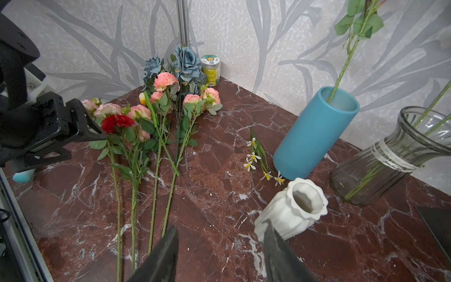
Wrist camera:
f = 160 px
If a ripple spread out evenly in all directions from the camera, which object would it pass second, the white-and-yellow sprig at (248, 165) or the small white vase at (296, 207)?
the white-and-yellow sprig
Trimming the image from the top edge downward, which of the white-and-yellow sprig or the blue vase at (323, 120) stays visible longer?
the white-and-yellow sprig
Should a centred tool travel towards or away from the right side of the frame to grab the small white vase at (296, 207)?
towards
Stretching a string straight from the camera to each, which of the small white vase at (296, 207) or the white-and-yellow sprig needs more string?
the white-and-yellow sprig
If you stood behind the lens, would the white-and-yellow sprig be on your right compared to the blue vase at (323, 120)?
no
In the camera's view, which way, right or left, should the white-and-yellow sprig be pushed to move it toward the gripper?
left
